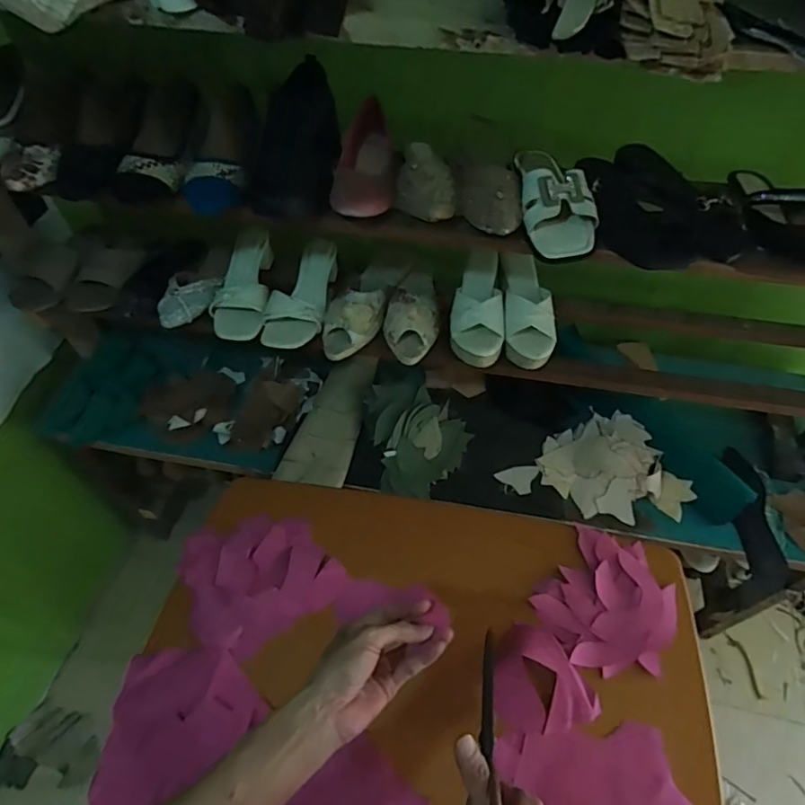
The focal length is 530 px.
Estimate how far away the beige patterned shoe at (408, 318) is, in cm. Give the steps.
Opposite edges: (424, 272), (401, 363)
True size parallel to the image plane ≈ 15.7 cm
Size in pixels = √((424 - 401)² + (363 - 272)²) = 94 px
Depth = focal length · true size / size in pixels = 530 · 15.7 / 94 = 88.5 cm
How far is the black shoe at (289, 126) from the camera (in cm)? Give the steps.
Opposite edges: (316, 56), (280, 218)
True size parallel to the image plane ≈ 21.3 cm
Size in pixels = √((316 - 280)² + (218 - 56)²) = 166 px
Depth = focal length · true size / size in pixels = 530 · 21.3 / 166 = 68.0 cm
